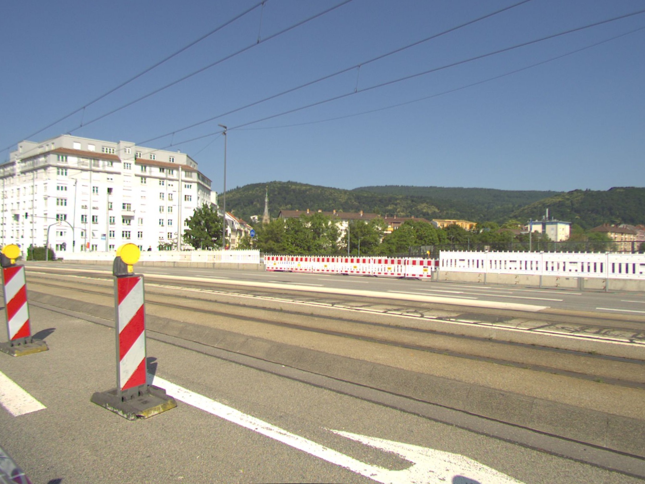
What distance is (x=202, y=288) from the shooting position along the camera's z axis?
42.2 feet

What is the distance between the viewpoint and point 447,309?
835 cm

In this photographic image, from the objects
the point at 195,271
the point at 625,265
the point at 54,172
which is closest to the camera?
the point at 625,265

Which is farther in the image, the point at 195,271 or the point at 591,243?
the point at 195,271

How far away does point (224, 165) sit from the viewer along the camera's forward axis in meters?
35.7

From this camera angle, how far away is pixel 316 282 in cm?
1873

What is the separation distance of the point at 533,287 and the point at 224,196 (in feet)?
86.0

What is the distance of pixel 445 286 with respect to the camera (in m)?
17.4

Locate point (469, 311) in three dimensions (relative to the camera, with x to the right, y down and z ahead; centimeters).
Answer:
(291, 135, 815)

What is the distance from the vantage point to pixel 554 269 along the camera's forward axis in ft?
54.8

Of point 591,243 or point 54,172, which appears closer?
point 591,243

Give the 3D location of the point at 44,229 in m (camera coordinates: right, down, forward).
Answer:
(-52.68, -2.30, 73.61)

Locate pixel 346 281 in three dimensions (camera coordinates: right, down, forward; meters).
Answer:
(1.11, 1.85, 19.48)

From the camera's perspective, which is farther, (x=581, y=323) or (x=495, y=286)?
(x=495, y=286)

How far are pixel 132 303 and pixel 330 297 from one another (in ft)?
15.7

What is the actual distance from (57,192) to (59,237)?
324 inches

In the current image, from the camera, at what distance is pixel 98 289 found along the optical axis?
12123mm

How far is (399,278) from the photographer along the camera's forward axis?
22.8m

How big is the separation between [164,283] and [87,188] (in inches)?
2954

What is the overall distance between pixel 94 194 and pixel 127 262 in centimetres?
4535

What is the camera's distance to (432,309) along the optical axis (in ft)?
27.1

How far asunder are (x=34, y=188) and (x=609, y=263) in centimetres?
9157

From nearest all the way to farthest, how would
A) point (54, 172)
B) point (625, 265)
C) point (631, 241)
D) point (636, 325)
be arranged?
point (636, 325) → point (625, 265) → point (631, 241) → point (54, 172)
